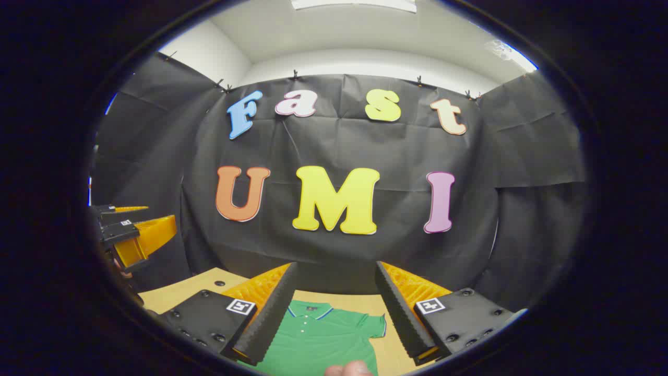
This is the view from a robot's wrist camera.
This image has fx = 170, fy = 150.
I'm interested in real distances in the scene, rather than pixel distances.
how far the spot at pixel <337, 319> from the spot at pixel <416, 259>
0.45 m.
how about the spot at pixel <416, 259>, is it farther than 1.1 m from the camera
No.
The spot at pixel <265, 224> to the spot at pixel <303, 129>, how far?
0.53 m.
Which is more close to camera, the spot at pixel <462, 241> or the spot at pixel <337, 319>?
The spot at pixel <337, 319>.
